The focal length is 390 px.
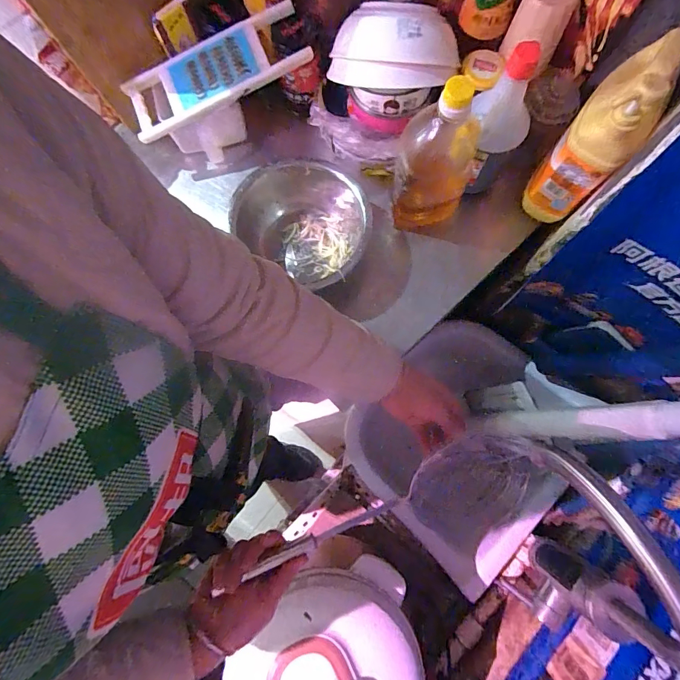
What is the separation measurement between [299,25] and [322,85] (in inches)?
3.14

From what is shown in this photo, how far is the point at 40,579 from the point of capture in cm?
20.9

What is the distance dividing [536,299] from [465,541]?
0.437 m

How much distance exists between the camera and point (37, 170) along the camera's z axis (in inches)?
6.68

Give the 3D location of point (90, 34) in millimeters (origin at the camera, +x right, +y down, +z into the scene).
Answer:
(-316, -389, 495)

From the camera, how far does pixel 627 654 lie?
442 mm

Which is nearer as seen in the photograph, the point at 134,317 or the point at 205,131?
the point at 134,317

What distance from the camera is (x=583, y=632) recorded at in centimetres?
50.4

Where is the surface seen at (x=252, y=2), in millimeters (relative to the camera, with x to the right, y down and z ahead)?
(-121, -472, 535)

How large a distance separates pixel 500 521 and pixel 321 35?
81.8 centimetres

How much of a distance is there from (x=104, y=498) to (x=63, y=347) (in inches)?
3.54

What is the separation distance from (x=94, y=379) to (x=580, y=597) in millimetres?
546

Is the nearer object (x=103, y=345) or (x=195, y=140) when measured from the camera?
(x=103, y=345)

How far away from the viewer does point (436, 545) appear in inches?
28.15

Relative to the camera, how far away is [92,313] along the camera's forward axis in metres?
0.209

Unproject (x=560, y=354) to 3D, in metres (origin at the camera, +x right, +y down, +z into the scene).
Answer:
(0.393, 0.024, 0.688)

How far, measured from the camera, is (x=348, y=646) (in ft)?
1.682

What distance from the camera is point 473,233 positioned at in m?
0.601

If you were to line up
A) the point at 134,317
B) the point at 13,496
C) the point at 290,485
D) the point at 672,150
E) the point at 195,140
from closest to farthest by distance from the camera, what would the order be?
the point at 13,496 < the point at 134,317 < the point at 672,150 < the point at 195,140 < the point at 290,485

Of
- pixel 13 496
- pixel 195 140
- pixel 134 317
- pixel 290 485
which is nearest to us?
pixel 13 496

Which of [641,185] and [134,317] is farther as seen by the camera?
[641,185]

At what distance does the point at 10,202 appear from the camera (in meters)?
0.166

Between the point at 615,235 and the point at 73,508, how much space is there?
543 millimetres
